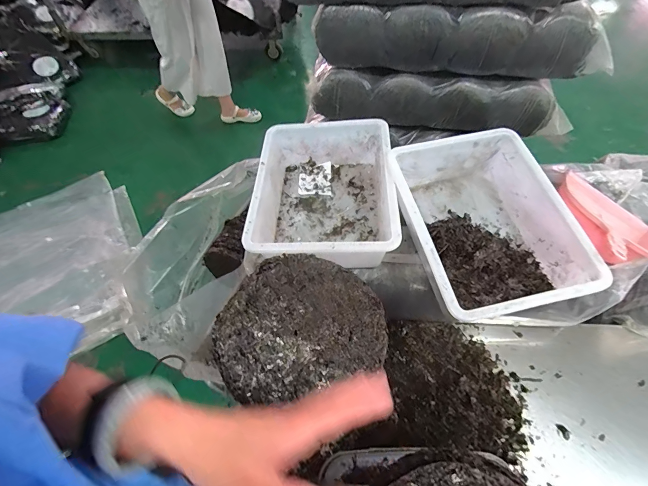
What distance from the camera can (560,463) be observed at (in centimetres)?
65.7

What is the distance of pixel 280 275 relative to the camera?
45.7 centimetres

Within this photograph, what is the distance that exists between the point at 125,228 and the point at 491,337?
1.741m

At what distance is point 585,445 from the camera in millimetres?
669

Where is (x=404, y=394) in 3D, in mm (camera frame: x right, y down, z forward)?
(164, 310, 701)

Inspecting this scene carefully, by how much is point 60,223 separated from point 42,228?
3.93 inches

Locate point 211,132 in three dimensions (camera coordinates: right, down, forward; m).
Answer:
(-0.744, -0.731, 2.260)

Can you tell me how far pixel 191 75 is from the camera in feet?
6.719

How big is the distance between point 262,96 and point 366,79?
133.6 cm

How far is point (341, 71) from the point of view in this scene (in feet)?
3.754

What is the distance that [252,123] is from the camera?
2269mm

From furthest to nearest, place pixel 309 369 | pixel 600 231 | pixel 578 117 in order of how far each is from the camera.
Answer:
pixel 578 117 > pixel 600 231 > pixel 309 369

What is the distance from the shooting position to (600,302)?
0.678 metres

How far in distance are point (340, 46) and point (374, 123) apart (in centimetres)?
46.6

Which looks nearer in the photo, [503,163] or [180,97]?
[503,163]

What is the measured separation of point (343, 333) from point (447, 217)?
43.6cm

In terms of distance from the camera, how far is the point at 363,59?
1.100 m

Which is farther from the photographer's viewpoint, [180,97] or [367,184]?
[180,97]

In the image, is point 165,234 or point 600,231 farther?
point 165,234

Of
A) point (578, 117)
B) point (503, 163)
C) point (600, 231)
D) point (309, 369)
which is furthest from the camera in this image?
point (578, 117)

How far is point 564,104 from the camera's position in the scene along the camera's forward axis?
211.9 centimetres

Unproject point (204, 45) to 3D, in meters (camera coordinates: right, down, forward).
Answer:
(-0.662, -1.101, 1.900)

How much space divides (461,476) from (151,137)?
239.8 centimetres
